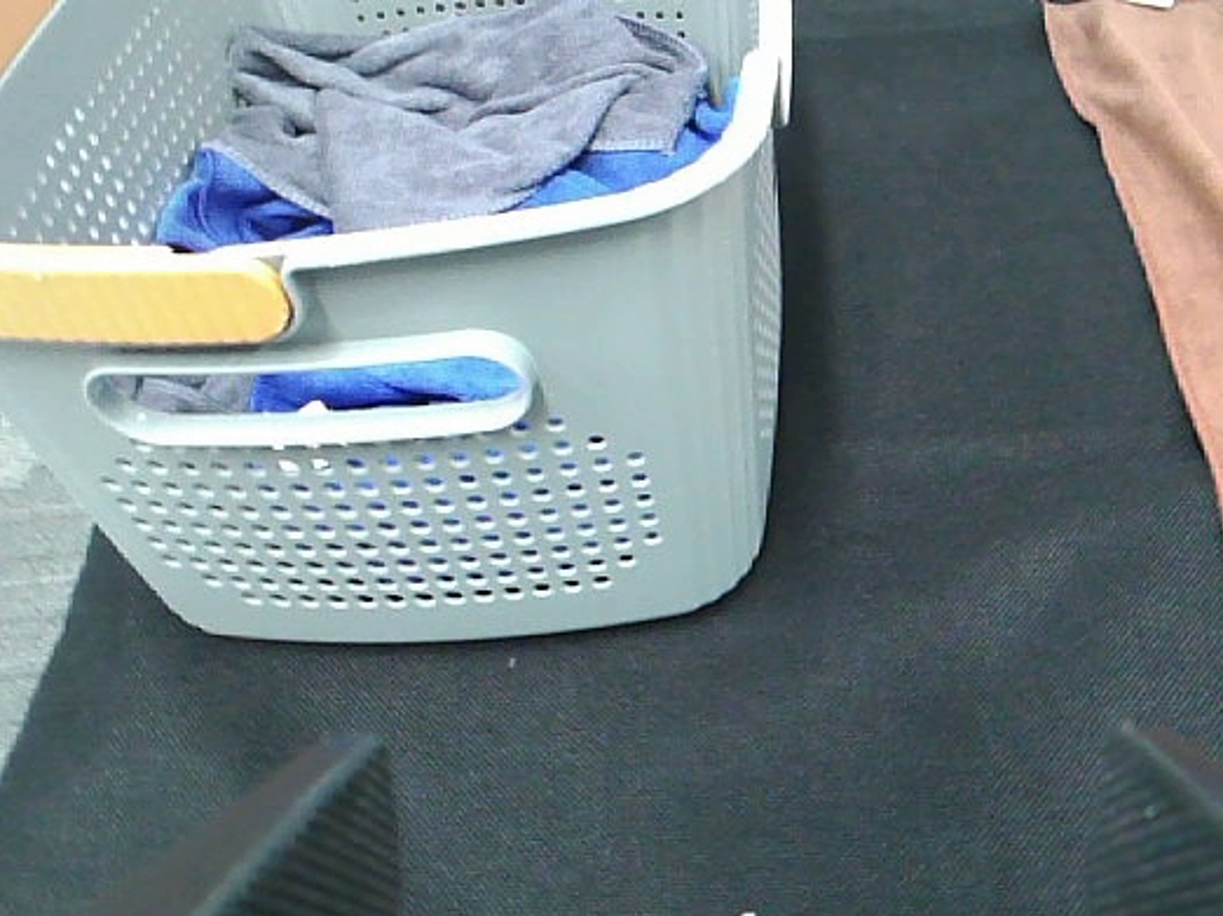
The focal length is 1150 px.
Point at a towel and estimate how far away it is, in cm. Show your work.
Location: (432, 122)
Edge pixels: (220, 137), (698, 93)
Size in the image = sqrt((698 - 220)^2 + (137 - 93)^2) = 480 px
Actual size ≈ 21.6 cm
Distance from the camera = focal length * actual size / size in the image = 1150 * 21.6 / 480 = 51.8 cm
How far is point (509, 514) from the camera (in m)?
0.36
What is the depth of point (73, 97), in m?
0.43
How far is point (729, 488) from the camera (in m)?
0.38
